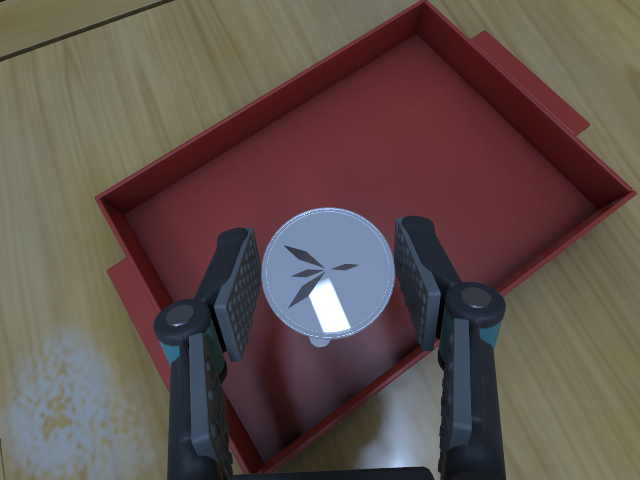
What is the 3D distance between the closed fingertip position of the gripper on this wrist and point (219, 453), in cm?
7.1

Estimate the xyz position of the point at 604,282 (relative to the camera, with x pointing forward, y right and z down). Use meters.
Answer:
(0.218, 0.167, 0.025)

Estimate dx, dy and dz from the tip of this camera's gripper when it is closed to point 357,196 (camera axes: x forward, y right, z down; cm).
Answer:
(10.3, 2.2, -3.8)

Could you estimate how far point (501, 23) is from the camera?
0.913ft

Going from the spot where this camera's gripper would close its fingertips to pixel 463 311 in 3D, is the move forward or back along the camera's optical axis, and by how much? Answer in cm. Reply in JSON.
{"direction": "back", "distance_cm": 4.2}

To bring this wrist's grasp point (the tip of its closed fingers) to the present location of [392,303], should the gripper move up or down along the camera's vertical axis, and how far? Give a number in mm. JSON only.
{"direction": "down", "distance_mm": 27}

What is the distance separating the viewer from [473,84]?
255 millimetres

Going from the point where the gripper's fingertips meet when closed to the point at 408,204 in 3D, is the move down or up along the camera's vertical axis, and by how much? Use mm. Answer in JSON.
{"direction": "up", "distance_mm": 33}

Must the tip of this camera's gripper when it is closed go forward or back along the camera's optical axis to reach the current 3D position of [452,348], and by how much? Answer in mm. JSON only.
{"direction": "back", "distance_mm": 48}

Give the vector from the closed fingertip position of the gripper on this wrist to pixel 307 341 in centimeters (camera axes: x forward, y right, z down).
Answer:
(7.8, -1.0, 4.8)

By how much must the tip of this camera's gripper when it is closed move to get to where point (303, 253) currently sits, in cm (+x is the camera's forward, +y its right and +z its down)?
(1.4, -0.9, -0.5)

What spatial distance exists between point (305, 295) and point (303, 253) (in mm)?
17

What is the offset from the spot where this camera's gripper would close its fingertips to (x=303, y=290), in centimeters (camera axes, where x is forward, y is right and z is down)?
(1.0, -0.9, 1.0)

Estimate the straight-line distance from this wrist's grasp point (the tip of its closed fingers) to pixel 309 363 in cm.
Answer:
9.5

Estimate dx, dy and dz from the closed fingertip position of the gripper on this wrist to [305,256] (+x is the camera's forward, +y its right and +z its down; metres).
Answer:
(0.014, -0.008, -0.003)

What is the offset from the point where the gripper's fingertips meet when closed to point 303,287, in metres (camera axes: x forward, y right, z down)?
(0.011, -0.009, 0.009)

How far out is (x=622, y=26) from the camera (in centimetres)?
27.2

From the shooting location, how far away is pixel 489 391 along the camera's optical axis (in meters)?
0.08
